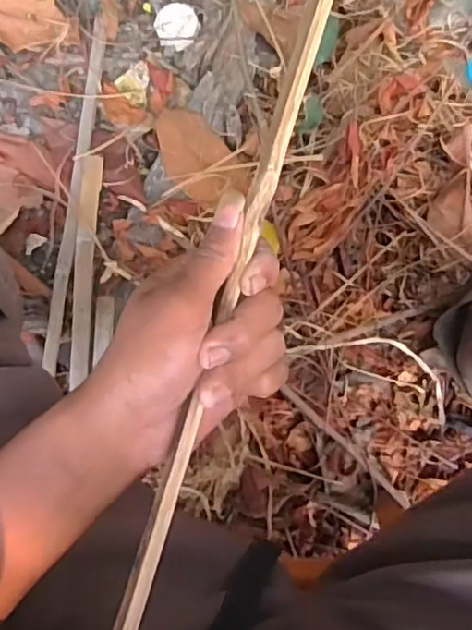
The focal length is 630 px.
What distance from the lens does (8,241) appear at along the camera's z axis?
2.639 feet

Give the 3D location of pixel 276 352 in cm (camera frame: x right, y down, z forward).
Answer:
(2.0, 1.7, 31.4)

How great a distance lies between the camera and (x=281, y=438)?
30.80 inches

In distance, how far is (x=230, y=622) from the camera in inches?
19.65

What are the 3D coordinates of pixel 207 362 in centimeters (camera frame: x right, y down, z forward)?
(-1.3, 2.0, 28.9)

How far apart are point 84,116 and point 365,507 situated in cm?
58.9

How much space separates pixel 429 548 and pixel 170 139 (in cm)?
53.4

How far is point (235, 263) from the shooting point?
30.3 centimetres

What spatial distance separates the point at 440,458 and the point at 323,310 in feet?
0.769

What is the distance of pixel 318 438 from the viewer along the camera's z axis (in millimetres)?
767

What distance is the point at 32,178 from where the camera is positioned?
79.0 cm

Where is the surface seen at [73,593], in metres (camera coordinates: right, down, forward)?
(-0.104, 0.176, 0.427)

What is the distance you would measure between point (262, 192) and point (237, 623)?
348 millimetres

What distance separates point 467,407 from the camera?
2.657 ft

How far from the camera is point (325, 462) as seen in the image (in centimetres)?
76.8

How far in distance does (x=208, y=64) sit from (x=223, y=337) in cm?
61.0

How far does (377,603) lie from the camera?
48.6 centimetres
